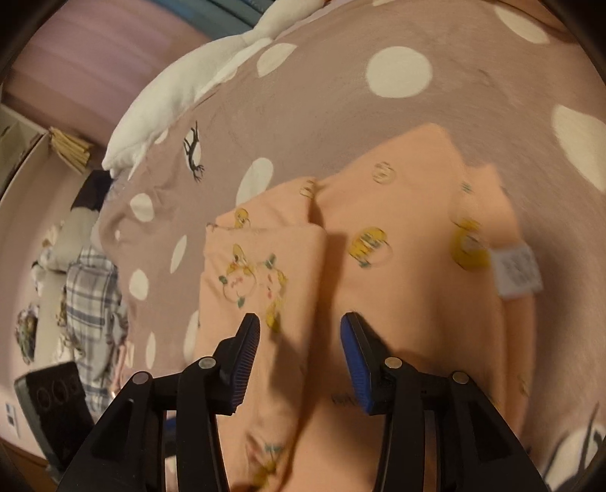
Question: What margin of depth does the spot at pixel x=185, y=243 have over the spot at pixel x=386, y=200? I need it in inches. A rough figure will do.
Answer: About 9 inches

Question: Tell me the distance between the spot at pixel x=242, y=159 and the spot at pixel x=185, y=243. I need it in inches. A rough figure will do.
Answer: About 7 inches

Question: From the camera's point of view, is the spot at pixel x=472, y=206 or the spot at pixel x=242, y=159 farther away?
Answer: The spot at pixel x=242, y=159

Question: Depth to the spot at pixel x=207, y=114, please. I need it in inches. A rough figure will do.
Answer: About 12 inches

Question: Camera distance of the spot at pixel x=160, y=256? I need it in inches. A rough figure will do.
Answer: About 16 inches

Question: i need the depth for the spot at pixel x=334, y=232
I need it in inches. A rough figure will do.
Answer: About 6 inches

